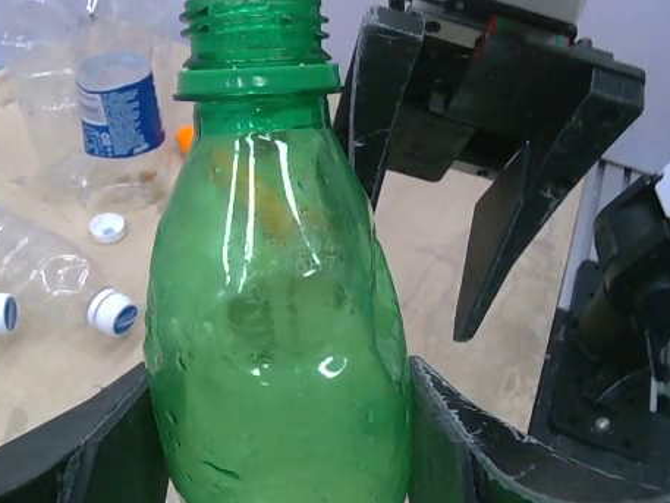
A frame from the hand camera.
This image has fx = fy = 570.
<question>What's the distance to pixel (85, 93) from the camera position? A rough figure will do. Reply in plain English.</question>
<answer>Estimated at 45 cm.</answer>
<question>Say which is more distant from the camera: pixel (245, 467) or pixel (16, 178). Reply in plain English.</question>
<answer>Probably pixel (16, 178).</answer>
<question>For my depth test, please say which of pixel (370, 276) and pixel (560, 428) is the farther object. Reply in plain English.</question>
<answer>The farther one is pixel (560, 428).</answer>
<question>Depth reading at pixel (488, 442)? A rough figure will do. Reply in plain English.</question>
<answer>That's 9 cm.</answer>
